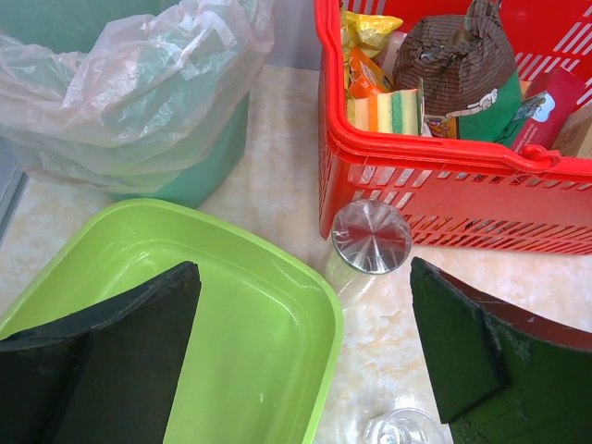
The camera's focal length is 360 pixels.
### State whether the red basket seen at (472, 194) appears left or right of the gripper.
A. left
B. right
B

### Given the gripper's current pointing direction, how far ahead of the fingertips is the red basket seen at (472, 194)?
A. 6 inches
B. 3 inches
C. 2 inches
A

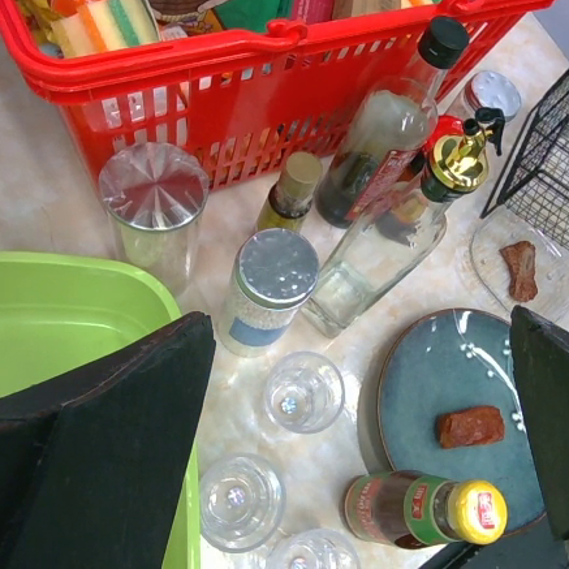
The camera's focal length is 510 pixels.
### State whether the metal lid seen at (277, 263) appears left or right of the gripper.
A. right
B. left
B

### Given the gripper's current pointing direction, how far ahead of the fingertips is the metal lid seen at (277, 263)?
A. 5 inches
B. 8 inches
A

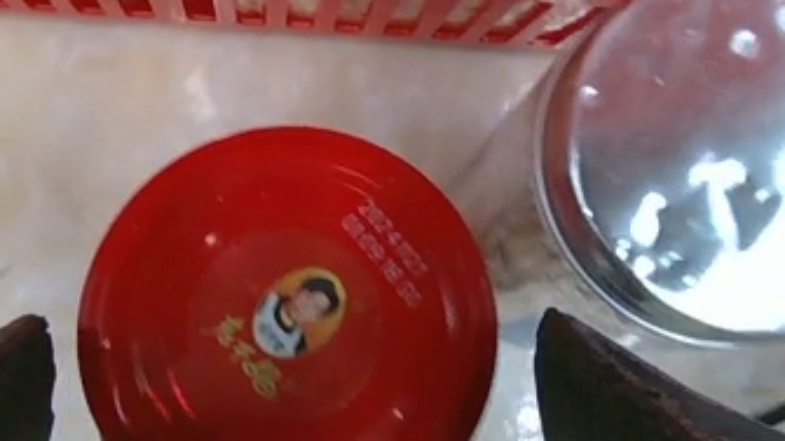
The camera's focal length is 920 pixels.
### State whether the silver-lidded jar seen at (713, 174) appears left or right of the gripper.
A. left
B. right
B

